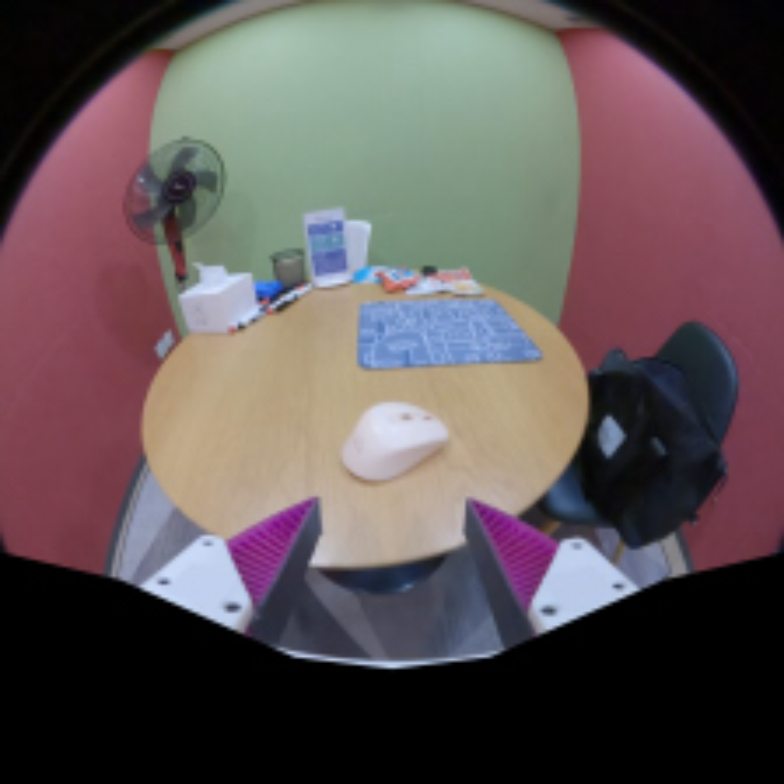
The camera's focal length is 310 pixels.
**Question:** Asked which side of the white mouse the fan is on, which answer would be a lie, left or right?
**Answer:** Right

**Question:** If you slide a card upward over the picture from the bottom, which of the white mouse or the fan disappears sooner?
**Answer:** The white mouse

**Question:** Does reaching the white mouse with the camera take a longer move than reaching the fan?
**Answer:** No

**Question:** In the camera's view, should the gripper head left or right to get from the fan to the white mouse?
**Answer:** Right

**Question:** Which half of the photo would you search to find the part of the black bag near (649, 460), right or left?
**Answer:** Right

**Question:** Would a gripper starting at the right edge of the image have more or less risk of hitting the black bag near (649, 460) than one at the left edge?
**Answer:** More

